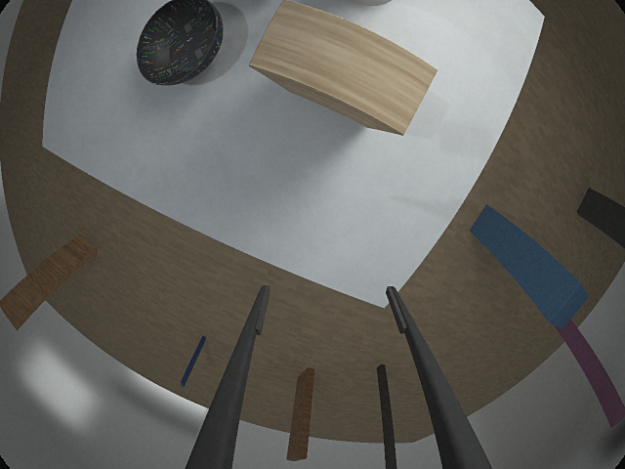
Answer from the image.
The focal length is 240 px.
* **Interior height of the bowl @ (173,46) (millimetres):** 47 millimeters
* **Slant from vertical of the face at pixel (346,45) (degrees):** 90 degrees
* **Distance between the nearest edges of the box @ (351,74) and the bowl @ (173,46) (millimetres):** 101 millimeters
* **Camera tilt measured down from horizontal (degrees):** 62 degrees
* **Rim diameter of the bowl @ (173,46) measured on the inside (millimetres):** 125 millimeters
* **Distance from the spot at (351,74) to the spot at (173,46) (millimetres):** 304 millimeters
